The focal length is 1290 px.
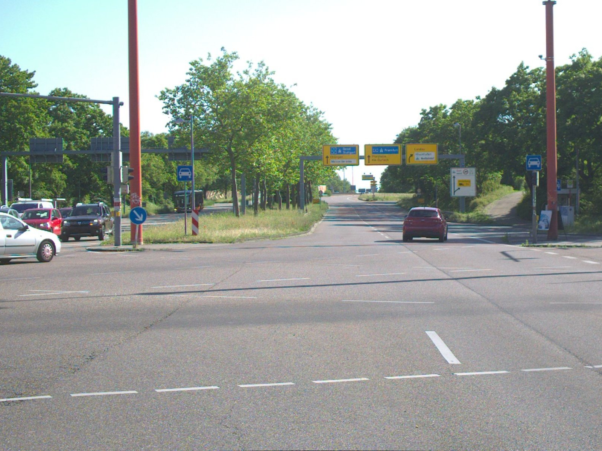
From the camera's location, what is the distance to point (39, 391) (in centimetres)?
1085

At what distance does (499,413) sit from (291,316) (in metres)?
7.94

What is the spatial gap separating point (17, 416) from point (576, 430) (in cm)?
409

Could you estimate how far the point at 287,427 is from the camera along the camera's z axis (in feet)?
30.0

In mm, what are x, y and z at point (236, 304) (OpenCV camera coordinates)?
(-971, 1191, 19520)

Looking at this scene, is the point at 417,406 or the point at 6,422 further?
the point at 417,406

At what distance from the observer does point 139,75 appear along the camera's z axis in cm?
4823

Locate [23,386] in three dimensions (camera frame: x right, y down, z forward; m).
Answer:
(-2.41, 1.40, 11.29)

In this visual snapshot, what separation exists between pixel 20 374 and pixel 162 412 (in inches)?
101

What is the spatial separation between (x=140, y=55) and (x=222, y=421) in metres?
39.5

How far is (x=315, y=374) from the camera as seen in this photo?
1187 cm

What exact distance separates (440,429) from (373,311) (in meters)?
9.47

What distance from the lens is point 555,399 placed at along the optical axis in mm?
10520

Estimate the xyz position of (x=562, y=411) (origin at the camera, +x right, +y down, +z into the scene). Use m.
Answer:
(2.01, 1.42, 9.86)

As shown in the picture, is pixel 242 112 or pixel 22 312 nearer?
pixel 22 312

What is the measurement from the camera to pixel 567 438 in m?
8.66

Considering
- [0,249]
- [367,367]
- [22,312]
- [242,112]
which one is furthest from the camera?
[242,112]

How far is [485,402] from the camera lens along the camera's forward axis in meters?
10.3

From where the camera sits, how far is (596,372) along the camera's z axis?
11961 millimetres

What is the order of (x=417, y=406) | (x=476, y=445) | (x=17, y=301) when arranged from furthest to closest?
(x=17, y=301)
(x=417, y=406)
(x=476, y=445)

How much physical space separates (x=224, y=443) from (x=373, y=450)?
107cm

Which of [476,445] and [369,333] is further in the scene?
[369,333]

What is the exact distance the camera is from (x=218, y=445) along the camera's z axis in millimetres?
8347
